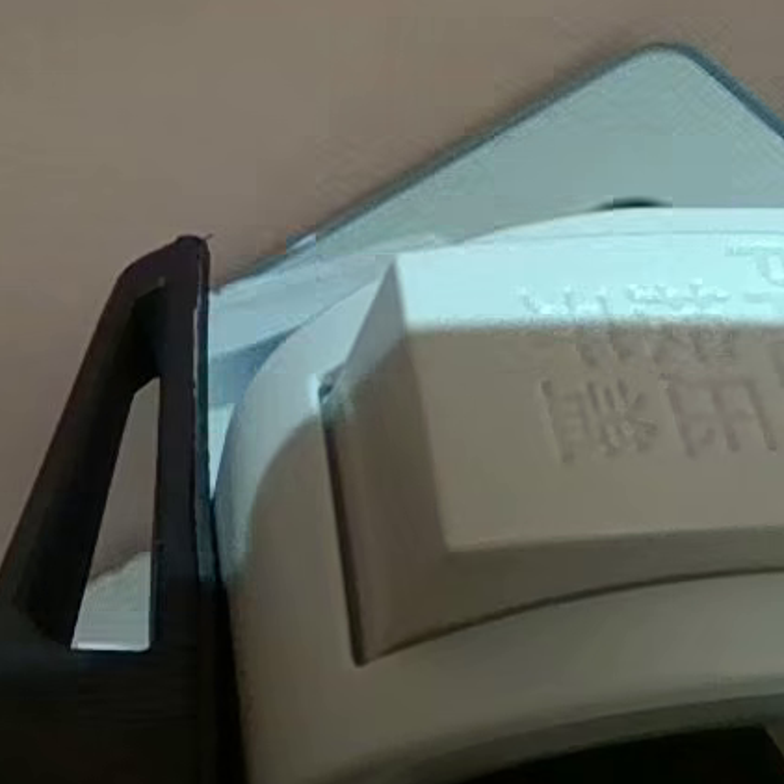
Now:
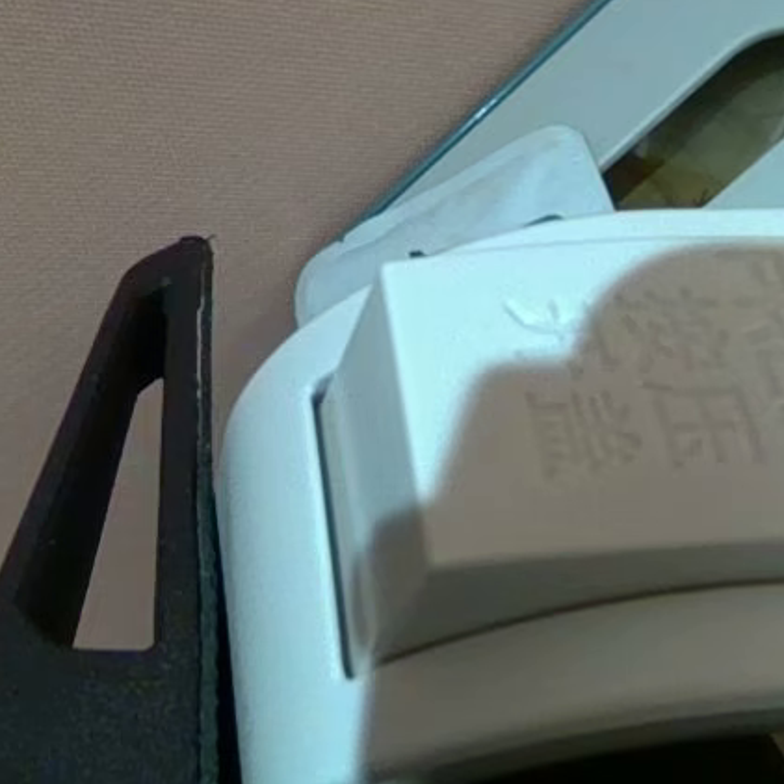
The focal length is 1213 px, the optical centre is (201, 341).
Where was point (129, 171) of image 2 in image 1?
[38, 183]
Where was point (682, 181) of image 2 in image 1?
hidden
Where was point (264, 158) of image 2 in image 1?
[161, 201]
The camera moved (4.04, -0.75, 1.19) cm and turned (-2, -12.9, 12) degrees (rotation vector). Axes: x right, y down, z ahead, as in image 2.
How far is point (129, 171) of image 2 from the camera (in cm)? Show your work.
Same point in image 1: (38, 183)
Lens distortion: small
Without the rotation = (38, 183) rotated by (2, 12.9, -12) degrees = (277, 150)
Disparity in x = 277 − 129 = 148 px
Pixels from centre = 277 − 201 = 76 px
Depth = (focal length × move right − pixels from centre × move ahead) ÷ disparity = (1213 × 4.04 − 76 × 1.19) ÷ 148 = (4900.52 − 90.44) ÷ 148 = 4810.08 ÷ 148 = 32.5 cm
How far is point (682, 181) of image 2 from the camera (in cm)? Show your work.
Same point in image 1: hidden, so can't triangulate
Estimated depth ≈ 29.6 cm
